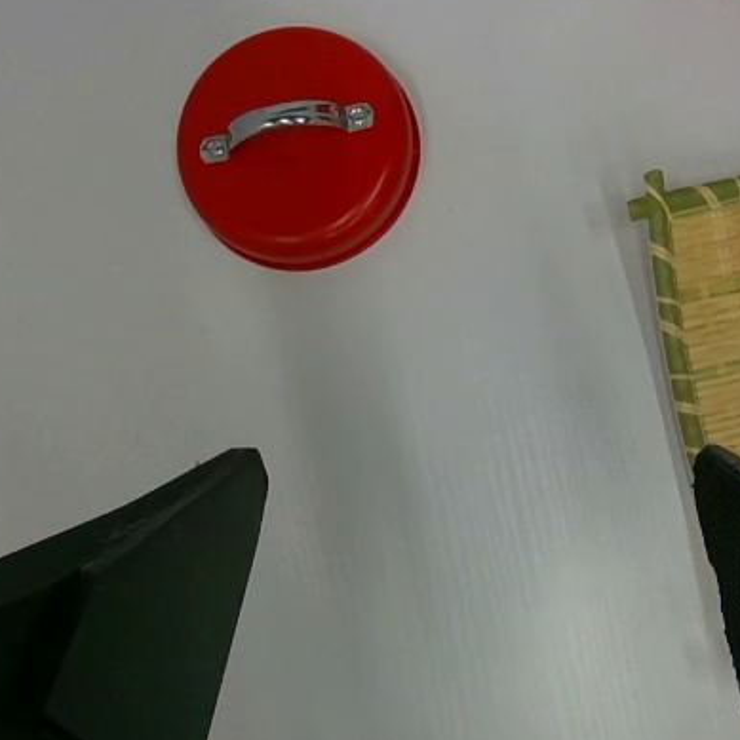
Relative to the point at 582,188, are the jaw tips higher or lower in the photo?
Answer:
In the photo, the jaw tips appear lower than the point at 582,188.
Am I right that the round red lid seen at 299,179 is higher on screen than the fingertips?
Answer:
Yep.
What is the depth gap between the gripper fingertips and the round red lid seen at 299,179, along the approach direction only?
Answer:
The round red lid seen at 299,179 is 18.7 cm ahead.
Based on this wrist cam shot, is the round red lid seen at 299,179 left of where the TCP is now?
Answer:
Yep
